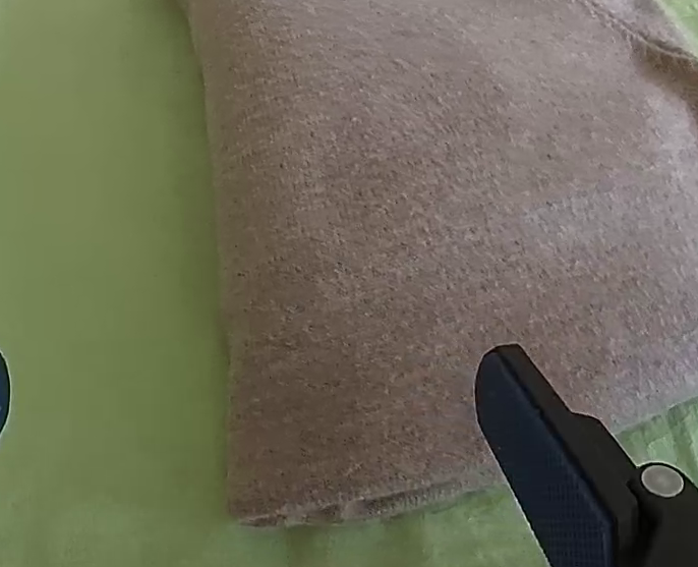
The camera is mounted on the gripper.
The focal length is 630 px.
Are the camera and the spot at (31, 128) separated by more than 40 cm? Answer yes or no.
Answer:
no
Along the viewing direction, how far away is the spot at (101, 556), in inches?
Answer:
6.8 in
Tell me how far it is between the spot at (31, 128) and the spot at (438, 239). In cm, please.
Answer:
20.4 cm
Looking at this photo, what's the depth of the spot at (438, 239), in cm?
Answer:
18.5 cm
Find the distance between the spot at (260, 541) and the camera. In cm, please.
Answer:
17.8 cm
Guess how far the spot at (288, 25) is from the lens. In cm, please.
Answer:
22.0 cm
